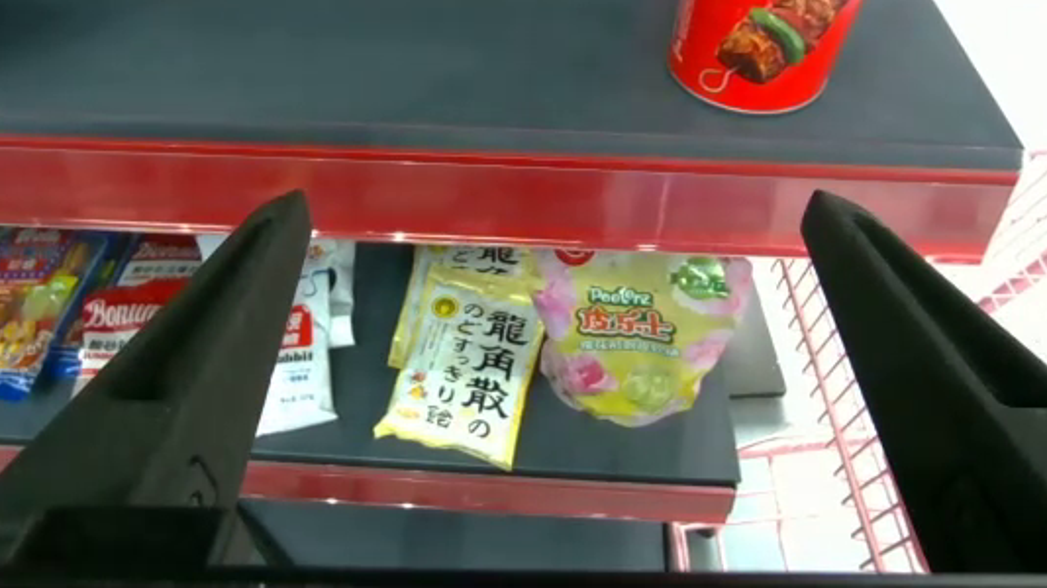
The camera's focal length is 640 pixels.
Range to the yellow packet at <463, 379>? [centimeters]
It's about 61.1 centimeters away.
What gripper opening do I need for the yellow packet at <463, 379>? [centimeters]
Approximately 11.8 centimeters.
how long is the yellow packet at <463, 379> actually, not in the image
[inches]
Around 6.9 inches, longest side.
